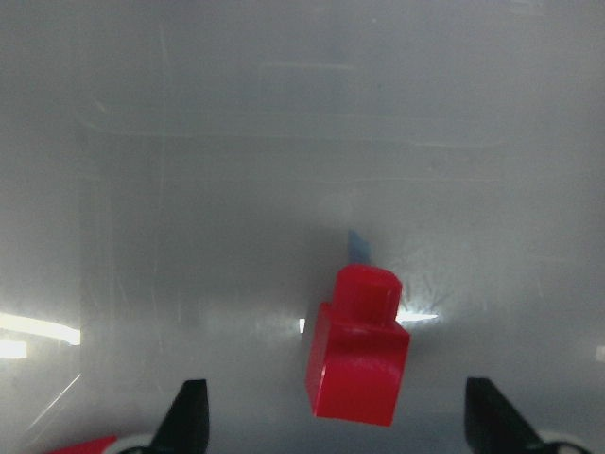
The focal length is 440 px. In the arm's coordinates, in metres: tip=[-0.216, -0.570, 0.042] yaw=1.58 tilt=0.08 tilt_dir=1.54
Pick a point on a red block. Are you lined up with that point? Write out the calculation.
Red block: at (356, 354)
Where the gripper would land: (336, 378)
Offset right in the image ≈ 0.008 m
Offset up in the image ≈ 0.009 m
Image right, in the arm's axes = (cos(yaw), sin(yaw)) = (cos(1.58), sin(1.58)) = (-0.009, 1.000)
Image up, in the arm's axes = (-sin(yaw), cos(yaw)) = (-1.000, -0.009)
Move = offset right × image right + offset up × image up = 0.008 × (-0.009, 1.000) + 0.009 × (-1.000, -0.009) = (-0.009, 0.008) m
Target = tip + move = (-0.216, -0.570) + (-0.009, 0.008) = (-0.225, -0.562) m
Length of the move = √((-0.009)² + 0.008²) = 0.012 m
Lined up (within 0.02 m)? 0.012 < 0.02, so yes
